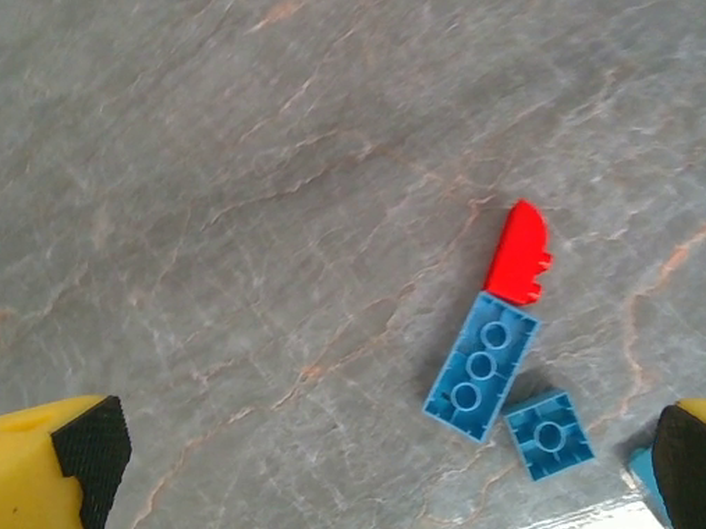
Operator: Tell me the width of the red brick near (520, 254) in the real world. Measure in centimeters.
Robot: 2.7 cm.
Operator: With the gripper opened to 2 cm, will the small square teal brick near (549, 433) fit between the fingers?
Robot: No.
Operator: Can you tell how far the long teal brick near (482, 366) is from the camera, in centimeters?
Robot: 26.3 cm.
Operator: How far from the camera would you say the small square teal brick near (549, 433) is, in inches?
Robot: 10.0 in.
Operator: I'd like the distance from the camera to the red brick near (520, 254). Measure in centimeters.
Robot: 25.8 cm.
